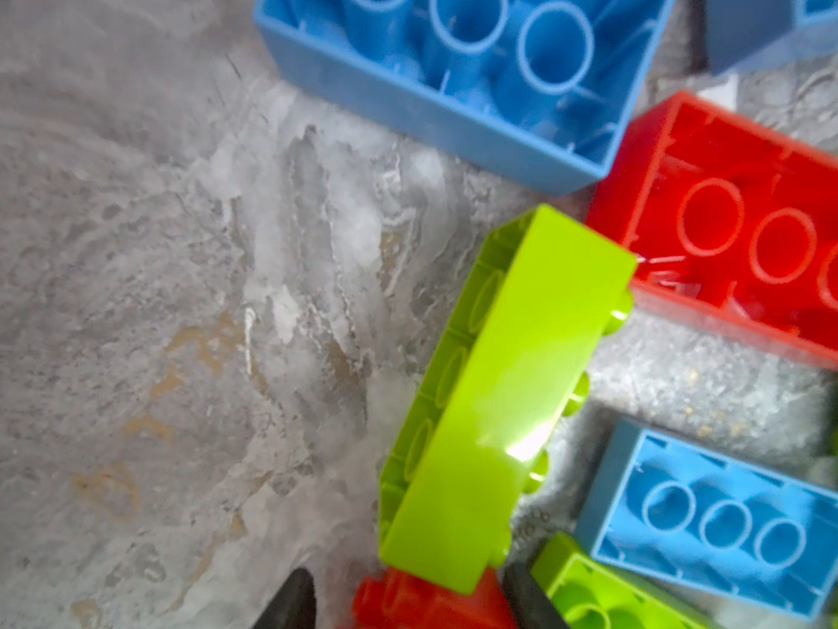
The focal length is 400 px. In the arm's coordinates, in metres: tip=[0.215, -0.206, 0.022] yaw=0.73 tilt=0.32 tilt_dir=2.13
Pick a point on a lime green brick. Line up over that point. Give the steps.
Lime green brick: at (547, 297)
Going straight down, the gripper lands at: (402, 592)
Offset right in the picture ≈ 0.023 m
Offset up in the picture ≈ 0.064 m
Picture right, in the arm's axes = (cos(yaw), sin(yaw)) = (cos(0.73), sin(0.73)) = (0.745, 0.667)
Picture up, in the arm's axes = (-sin(yaw), cos(yaw)) = (-0.667, 0.745)
Move = offset right · picture right + offset up · picture up = 0.023 · (0.745, 0.667) + 0.064 · (-0.667, 0.745) = (-0.026, 0.063) m
New position = tip + move = (0.215, -0.206) + (-0.026, 0.063) = (0.189, -0.143) m
Length of the move = √((-0.026)² + 0.063²) = 0.068 m
Lined up before moving (within 0.02 m)? 0.068 ≥ 0.02, so no
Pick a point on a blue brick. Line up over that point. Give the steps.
Blue brick: at (690, 516)
Going straight down, the gripper lands at: (402, 592)
Offset right in the picture ≈ 0.070 m
Offset up in the picture ≈ 0.015 m
Picture right, in the arm's axes = (cos(yaw), sin(yaw)) = (cos(0.73), sin(0.73)) = (0.745, 0.667)
Picture up, in the arm's axes = (-sin(yaw), cos(yaw)) = (-0.667, 0.745)
Move = offset right · picture right + offset up · picture up = 0.070 · (0.745, 0.667) + 0.015 · (-0.667, 0.745) = (0.042, 0.058) m
New position = tip + move = (0.215, -0.206) + (0.042, 0.058) = (0.257, -0.148) m
Length of the move = √(0.042² + 0.058²) = 0.072 m
Lined up before moving (within 0.02 m)? 0.072 ≥ 0.02, so no
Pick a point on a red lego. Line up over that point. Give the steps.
Red lego: at (794, 255)
Going straight down, the gripper lands at: (402, 592)
Offset right in the picture ≈ 0.077 m
Offset up in the picture ≈ 0.072 m
Picture right, in the arm's axes = (cos(yaw), sin(yaw)) = (cos(0.73), sin(0.73)) = (0.745, 0.667)
Picture up, in the arm's axes = (-sin(yaw), cos(yaw)) = (-0.667, 0.745)
Move = offset right · picture right + offset up · picture up = 0.077 · (0.745, 0.667) + 0.072 · (-0.667, 0.745) = (0.009, 0.105) m
New position = tip + move = (0.215, -0.206) + (0.009, 0.105) = (0.224, -0.101) m
Length of the move = √(0.009² + 0.105²) = 0.105 m
Lined up before moving (within 0.02 m)? 0.105 ≥ 0.02, so no
